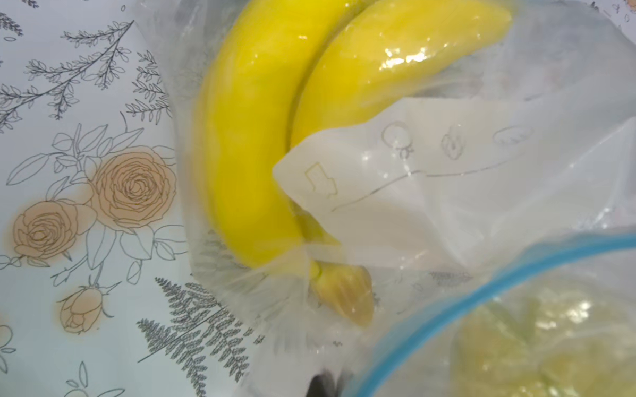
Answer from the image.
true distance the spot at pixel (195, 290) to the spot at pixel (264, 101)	0.097 m
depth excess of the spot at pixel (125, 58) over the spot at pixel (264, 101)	0.063 m
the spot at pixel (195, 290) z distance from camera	0.180 m
